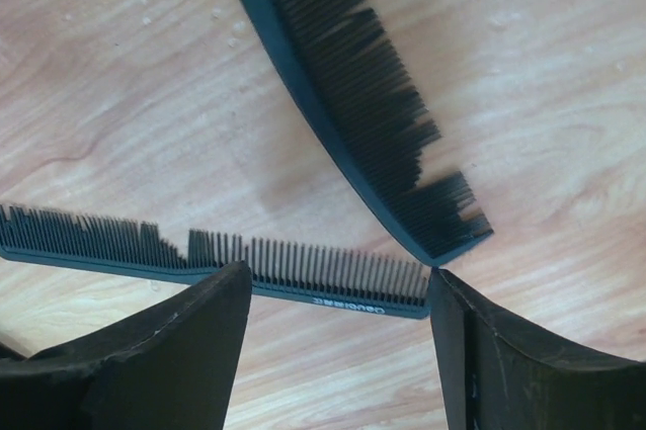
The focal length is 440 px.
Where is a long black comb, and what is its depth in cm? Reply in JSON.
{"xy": [339, 67], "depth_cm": 13.6}
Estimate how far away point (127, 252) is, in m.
0.181
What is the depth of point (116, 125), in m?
0.151
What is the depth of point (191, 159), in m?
0.157
